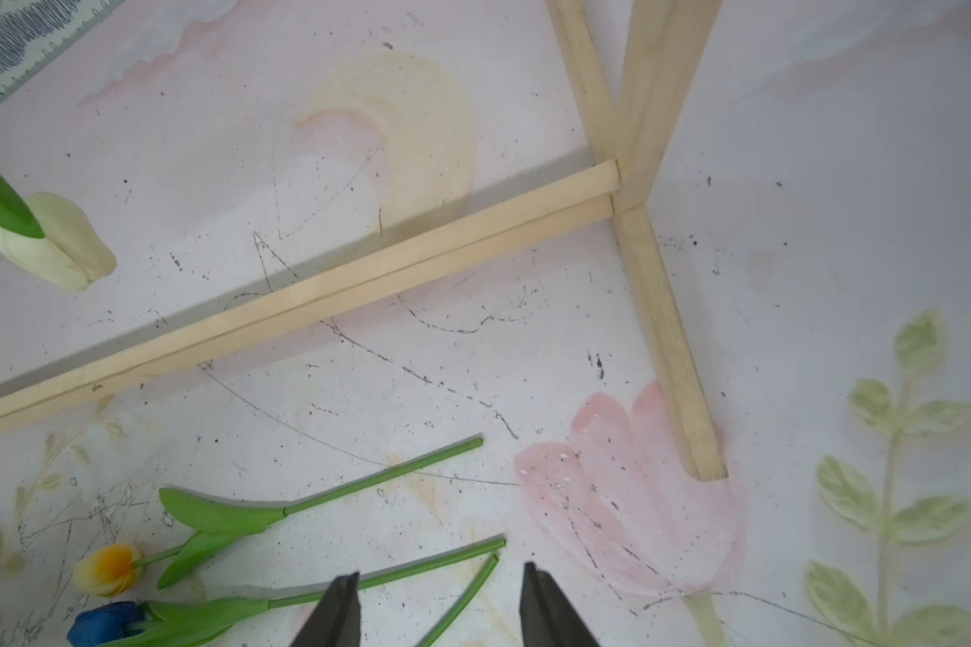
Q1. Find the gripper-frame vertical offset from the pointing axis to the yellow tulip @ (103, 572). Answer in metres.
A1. down by 0.165 metres

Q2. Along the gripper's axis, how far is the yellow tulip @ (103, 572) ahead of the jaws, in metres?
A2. approx. 0.132 metres

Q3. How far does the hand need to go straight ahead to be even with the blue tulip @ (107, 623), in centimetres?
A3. approx. 11.3 centimetres

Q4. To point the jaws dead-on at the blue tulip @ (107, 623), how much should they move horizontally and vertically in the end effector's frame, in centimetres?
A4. left by 22.6 centimetres, down by 18.8 centimetres

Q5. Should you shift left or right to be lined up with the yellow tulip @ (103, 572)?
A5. left

